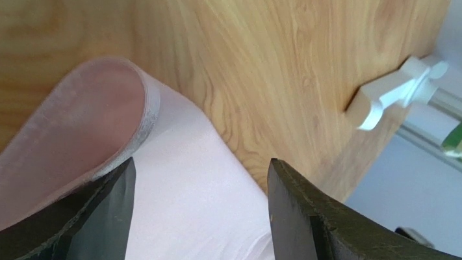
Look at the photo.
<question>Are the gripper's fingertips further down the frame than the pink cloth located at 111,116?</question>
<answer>yes</answer>
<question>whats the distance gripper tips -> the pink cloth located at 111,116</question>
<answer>4.0 cm</answer>
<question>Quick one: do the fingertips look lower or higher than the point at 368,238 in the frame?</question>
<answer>higher</answer>
